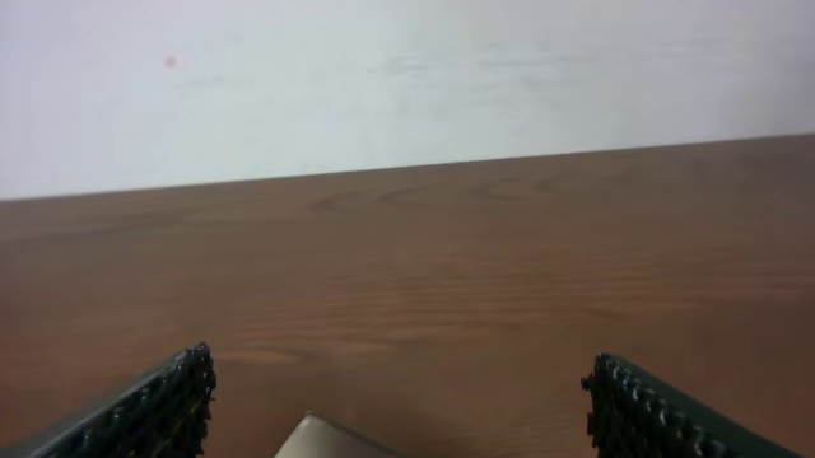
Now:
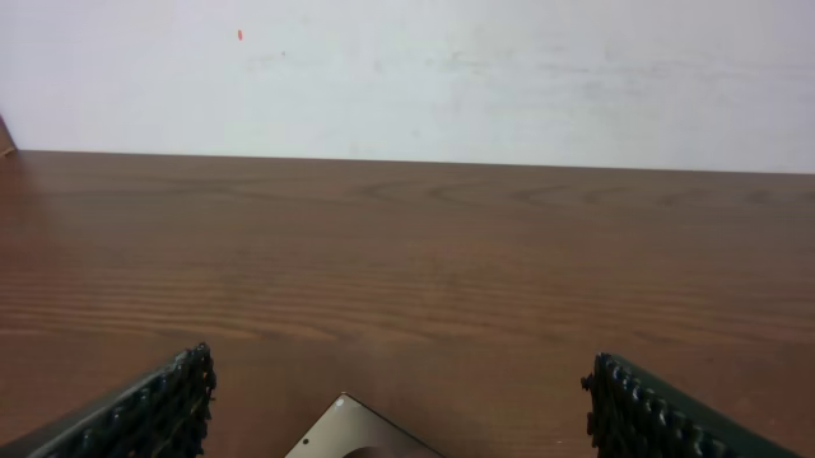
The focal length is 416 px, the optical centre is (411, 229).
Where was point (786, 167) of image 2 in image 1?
[719, 135]
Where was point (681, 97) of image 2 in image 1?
[615, 79]
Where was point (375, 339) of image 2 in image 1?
[338, 353]
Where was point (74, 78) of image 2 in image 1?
out of view
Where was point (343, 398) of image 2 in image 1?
[308, 418]
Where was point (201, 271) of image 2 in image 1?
[154, 308]
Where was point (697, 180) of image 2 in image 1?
[640, 156]
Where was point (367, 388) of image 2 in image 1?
[333, 404]
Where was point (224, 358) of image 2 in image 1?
hidden
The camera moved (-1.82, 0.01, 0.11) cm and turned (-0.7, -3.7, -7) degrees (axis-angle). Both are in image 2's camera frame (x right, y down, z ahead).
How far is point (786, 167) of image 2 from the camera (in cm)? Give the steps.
In image 1: (719, 135)
Lens distortion: small
Corrected for the turn = (719, 135) rotated by (0.7, 3.7, 7) degrees = (774, 167)
Shift in x = 774 - 786 = -12 px
Pixels from centre = 774 - 411 = 363 px
Depth = (focal length · move right - pixels from centre · move ahead) / shift = (416 · (-1.82) - 363 · 0.11) / (-12) = (-757.12 - 39.93) / (-12) = -797.05 / (-12) = 66.4 cm
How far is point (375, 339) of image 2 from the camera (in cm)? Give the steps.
In image 1: (338, 353)
Lens distortion: small
Corrected for the turn = (338, 353) rotated by (0.7, 3.7, 7) degrees = (352, 338)
Shift in x = 352 - 375 = -23 px
Pixels from centre = 352 - 411 = -59 px
Depth = (focal length · move right - pixels from centre · move ahead) / shift = (416 · (-1.82) - (-59) · 0.11) / (-23) = (-757.12 - (-6.49)) / (-23) = -750.63 / (-23) = 32.6 cm
